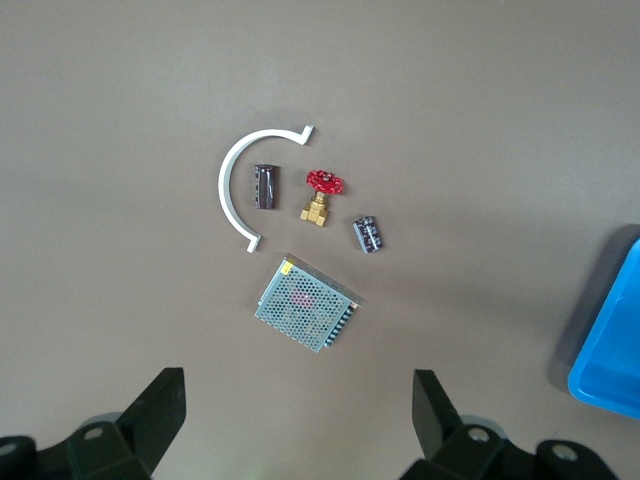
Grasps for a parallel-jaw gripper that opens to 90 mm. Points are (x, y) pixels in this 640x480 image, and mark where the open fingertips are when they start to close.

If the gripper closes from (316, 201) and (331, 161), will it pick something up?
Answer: Yes

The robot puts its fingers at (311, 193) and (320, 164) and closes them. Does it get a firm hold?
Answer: Yes

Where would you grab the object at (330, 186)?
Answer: [[321, 197], [329, 166]]

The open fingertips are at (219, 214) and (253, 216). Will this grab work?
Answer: No

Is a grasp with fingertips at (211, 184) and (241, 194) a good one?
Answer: Yes

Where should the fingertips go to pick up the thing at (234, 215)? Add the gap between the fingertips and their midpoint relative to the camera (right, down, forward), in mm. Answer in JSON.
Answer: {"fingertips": [[221, 159], [239, 168]], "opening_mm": 30, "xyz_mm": [-134, -116, 561]}

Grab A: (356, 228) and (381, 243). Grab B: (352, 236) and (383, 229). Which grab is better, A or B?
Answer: B

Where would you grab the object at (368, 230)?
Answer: [[352, 238], [383, 226]]

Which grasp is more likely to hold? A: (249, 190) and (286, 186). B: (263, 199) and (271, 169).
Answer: A

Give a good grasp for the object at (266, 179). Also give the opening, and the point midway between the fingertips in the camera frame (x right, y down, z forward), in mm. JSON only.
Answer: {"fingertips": [[252, 186], [282, 186]], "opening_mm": 45, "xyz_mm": [-80, -84, 561]}

